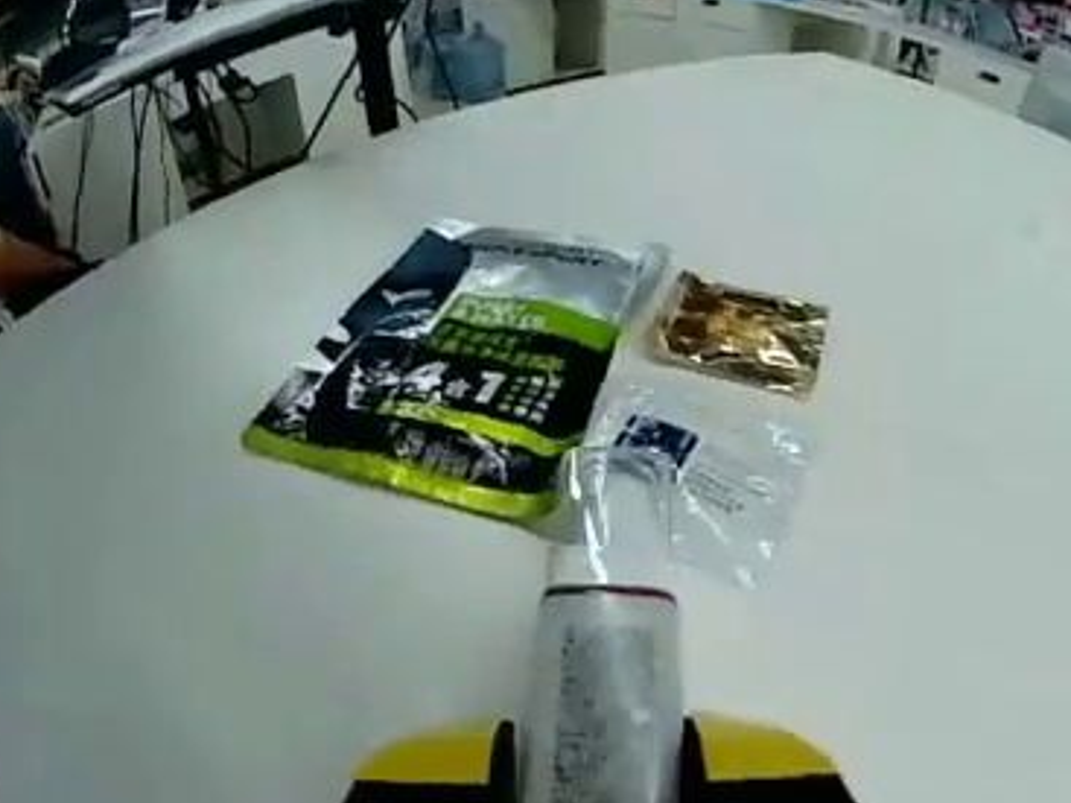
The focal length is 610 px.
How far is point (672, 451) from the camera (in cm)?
18.0
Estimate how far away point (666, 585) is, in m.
0.13
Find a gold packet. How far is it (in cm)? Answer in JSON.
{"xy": [754, 337], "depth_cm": 22.1}
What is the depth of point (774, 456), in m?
0.18
